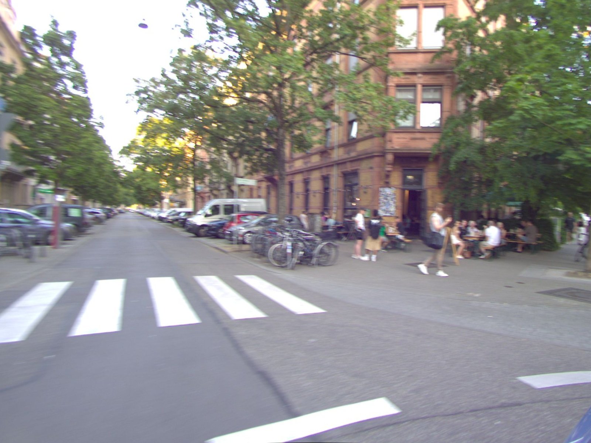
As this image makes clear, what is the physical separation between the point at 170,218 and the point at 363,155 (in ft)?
89.6

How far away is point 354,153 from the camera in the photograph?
20.1 meters

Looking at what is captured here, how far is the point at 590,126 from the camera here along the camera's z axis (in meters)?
9.19

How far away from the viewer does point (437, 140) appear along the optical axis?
14.9 metres

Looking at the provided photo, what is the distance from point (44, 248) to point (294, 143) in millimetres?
12306

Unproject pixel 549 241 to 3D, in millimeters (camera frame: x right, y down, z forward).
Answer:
(11223, 844, 15601)

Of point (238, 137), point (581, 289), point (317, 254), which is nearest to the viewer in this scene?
point (581, 289)

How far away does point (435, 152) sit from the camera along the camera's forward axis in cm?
1709

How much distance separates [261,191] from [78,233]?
53.0 ft

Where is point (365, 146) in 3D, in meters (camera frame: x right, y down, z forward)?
(3.71, -3.83, 19.11)

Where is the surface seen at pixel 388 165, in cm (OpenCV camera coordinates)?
(450, -261, 1737)

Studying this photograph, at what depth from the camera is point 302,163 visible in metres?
26.2

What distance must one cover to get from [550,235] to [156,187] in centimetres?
6353

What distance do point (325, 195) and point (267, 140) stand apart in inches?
275

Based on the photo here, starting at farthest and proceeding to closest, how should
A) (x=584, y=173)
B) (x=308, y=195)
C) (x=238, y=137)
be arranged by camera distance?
(x=308, y=195), (x=238, y=137), (x=584, y=173)

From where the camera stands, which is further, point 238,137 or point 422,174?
point 422,174

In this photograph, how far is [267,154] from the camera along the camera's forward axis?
18.7 metres

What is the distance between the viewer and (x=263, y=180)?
111ft

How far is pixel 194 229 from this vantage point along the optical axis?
76.6 ft

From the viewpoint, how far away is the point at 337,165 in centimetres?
2171

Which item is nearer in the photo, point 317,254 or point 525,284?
point 525,284

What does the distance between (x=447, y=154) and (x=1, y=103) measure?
15639 millimetres
